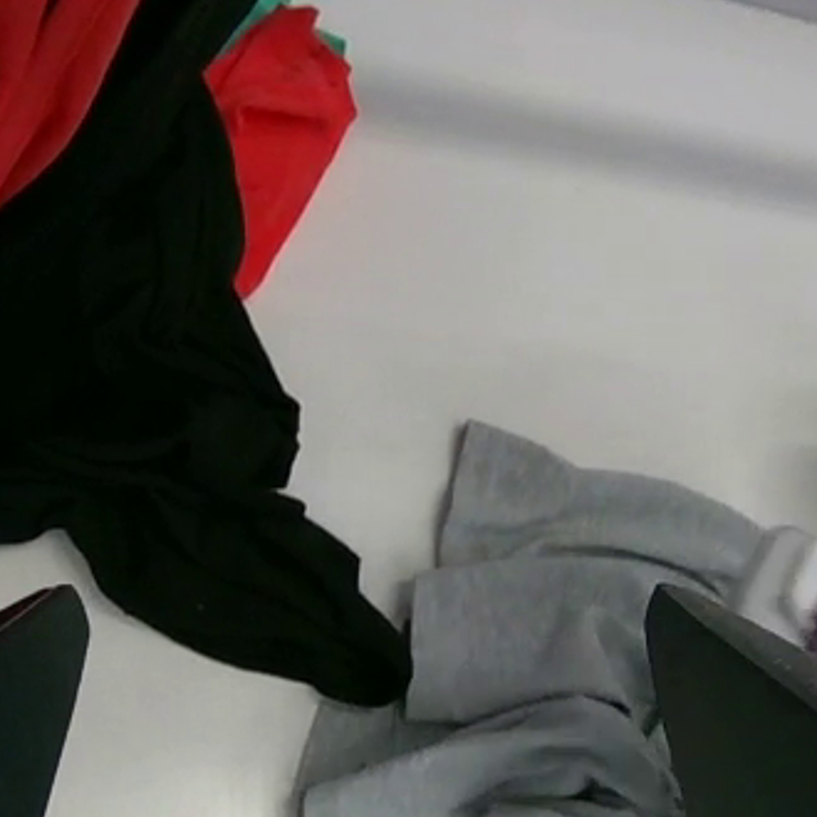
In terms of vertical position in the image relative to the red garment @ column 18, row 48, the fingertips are further down.
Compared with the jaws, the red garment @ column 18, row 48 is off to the left.
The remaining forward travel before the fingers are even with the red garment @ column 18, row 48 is 15.1 centimetres.
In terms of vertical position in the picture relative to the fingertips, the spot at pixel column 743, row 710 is further down.
